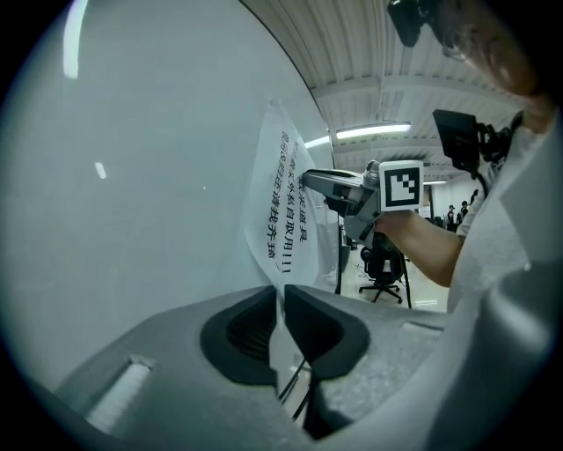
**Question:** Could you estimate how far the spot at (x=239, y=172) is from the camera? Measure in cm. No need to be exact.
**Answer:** 11cm

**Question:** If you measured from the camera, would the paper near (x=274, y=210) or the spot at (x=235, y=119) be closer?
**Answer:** The spot at (x=235, y=119)

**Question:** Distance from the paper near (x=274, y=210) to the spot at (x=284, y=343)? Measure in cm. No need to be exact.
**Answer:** 20cm

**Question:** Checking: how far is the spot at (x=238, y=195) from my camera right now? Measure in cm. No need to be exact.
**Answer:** 11cm

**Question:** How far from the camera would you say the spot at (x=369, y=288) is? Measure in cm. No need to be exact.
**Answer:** 167cm

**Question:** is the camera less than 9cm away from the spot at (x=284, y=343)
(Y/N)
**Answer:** N

